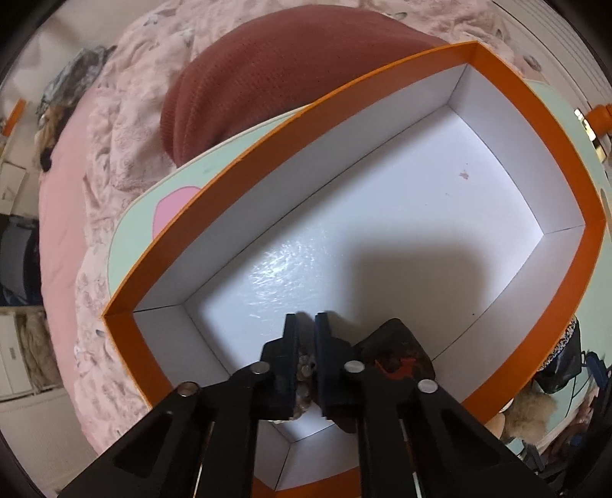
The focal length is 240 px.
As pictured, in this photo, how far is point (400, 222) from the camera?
12.1 centimetres

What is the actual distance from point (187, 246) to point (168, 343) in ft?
0.18

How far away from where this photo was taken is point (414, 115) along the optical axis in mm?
112

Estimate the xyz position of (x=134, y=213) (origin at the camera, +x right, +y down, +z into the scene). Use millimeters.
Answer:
(-143, -39, 156)

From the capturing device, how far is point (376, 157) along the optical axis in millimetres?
125

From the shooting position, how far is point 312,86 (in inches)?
5.03

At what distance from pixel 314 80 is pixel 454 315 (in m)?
0.17

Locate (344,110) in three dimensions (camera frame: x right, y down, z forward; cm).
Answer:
(1.6, -6.2, 8.2)

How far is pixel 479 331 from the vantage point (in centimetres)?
10.5

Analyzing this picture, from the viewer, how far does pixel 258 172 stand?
8.6cm

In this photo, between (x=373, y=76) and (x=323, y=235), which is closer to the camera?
(x=373, y=76)

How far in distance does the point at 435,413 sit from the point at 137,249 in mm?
205

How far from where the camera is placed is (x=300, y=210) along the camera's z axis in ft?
0.42

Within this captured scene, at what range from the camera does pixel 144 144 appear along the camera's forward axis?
0.26 m

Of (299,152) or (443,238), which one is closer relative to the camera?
(299,152)

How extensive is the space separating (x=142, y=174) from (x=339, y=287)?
32.5 cm

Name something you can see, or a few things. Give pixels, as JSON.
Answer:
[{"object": "small figurine", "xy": [303, 374]}, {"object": "orange box", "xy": [543, 126]}]

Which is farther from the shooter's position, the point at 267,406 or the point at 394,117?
the point at 394,117
